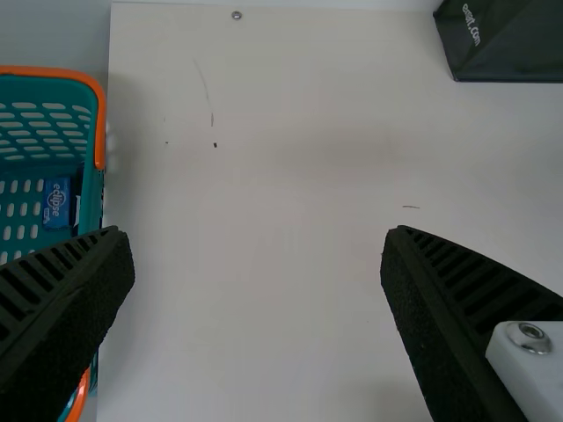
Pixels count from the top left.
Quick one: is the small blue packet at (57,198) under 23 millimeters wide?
no
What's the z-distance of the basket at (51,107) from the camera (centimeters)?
41.5 centimeters
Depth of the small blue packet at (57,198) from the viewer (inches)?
19.1 inches
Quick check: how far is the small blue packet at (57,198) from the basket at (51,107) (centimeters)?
13.5 centimeters
